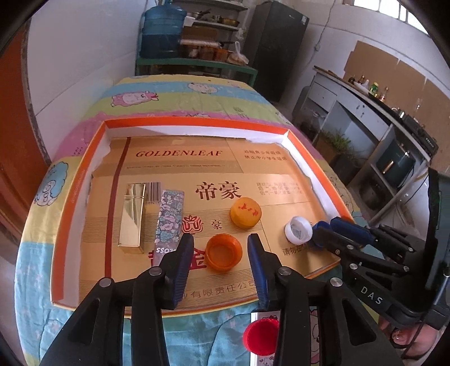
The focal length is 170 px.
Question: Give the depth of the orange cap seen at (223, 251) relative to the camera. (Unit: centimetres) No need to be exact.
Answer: I'd estimate 14 cm.

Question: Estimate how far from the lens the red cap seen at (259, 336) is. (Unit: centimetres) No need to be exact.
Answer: Maybe 9 cm.

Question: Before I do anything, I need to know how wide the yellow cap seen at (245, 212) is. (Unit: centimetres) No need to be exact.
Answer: Best guess: 3 cm.

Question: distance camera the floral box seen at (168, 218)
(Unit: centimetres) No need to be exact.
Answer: 13 cm.

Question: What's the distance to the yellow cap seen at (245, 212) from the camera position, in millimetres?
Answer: It's about 161 mm away.

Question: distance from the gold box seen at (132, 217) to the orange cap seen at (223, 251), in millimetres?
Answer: About 80 mm apart.

